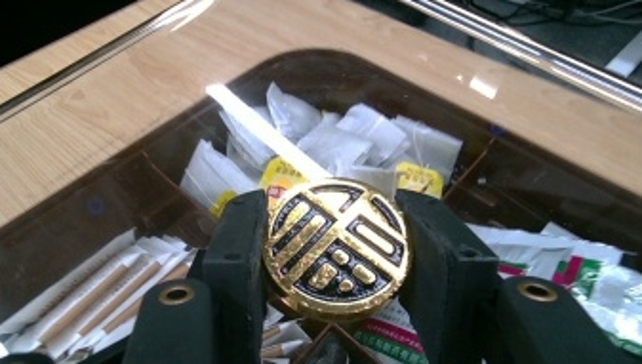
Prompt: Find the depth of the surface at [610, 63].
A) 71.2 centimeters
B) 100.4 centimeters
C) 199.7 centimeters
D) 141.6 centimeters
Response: D) 141.6 centimeters

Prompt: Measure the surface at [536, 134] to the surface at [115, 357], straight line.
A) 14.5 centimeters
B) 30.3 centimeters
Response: B) 30.3 centimeters

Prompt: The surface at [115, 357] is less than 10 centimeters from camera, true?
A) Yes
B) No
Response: A) Yes

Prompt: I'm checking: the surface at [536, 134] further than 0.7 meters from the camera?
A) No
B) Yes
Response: A) No

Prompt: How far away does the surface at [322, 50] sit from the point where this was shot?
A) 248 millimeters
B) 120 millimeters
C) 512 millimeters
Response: A) 248 millimeters

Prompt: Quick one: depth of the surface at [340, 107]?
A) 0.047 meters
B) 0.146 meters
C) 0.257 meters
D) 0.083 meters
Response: C) 0.257 meters

